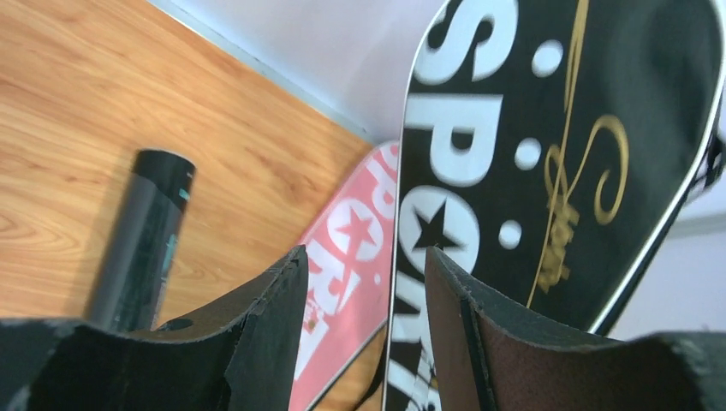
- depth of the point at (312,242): 54.8 cm
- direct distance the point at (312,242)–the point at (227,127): 20.6 cm
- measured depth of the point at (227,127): 52.5 cm
